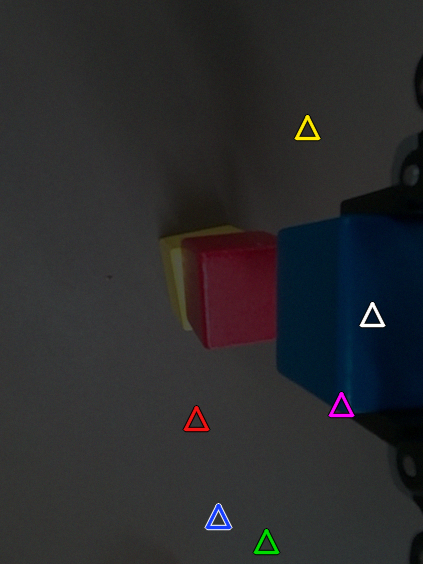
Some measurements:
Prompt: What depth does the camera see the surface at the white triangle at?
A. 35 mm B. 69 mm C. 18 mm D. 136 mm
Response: D

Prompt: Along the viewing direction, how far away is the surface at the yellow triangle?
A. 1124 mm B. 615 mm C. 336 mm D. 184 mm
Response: C

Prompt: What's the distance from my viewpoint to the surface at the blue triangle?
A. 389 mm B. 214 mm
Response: A

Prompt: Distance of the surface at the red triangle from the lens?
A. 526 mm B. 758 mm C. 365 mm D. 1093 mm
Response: C

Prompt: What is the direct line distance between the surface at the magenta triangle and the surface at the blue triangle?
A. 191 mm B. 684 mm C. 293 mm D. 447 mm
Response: C

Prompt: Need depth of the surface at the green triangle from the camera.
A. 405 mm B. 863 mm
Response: A

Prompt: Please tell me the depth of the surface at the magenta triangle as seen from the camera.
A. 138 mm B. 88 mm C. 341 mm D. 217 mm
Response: A

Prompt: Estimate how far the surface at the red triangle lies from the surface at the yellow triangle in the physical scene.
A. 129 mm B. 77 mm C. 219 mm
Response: C

